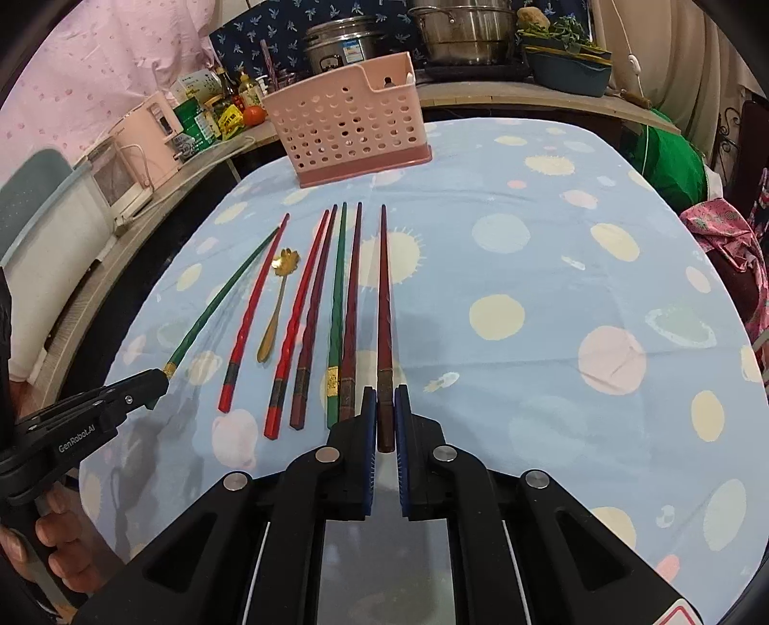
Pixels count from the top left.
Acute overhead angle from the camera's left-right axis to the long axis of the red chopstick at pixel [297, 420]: 79°
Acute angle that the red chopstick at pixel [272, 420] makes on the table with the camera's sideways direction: 74°
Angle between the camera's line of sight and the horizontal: 49°
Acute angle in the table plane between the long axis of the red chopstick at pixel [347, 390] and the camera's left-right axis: 84°
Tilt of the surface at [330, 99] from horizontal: 89°
